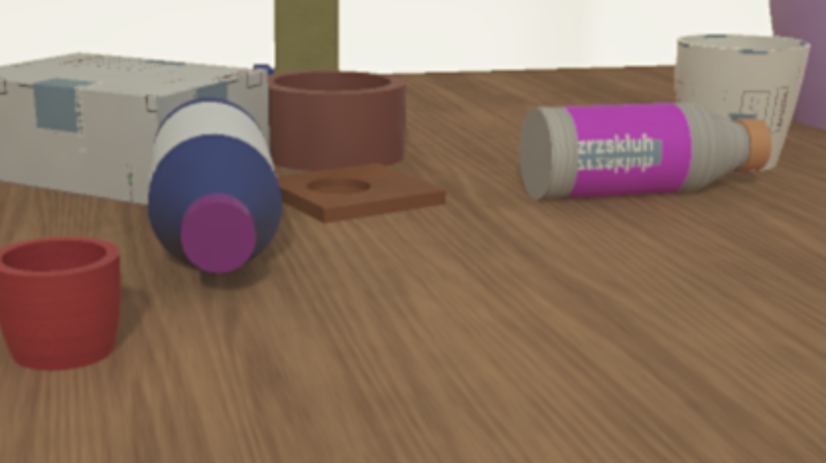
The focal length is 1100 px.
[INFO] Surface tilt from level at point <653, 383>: 0°
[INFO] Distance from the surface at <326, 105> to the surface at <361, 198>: 0.100 m
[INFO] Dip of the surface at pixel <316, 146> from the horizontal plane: 90°
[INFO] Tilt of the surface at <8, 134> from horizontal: 90°
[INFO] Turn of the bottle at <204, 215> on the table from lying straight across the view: 79°
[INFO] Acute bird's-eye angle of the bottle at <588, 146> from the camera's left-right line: 15°
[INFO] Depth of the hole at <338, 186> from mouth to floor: 0.005 m
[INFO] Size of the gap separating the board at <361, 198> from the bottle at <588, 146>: 0.052 m
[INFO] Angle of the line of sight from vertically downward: 73°
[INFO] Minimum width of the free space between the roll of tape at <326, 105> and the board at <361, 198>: 0.017 m
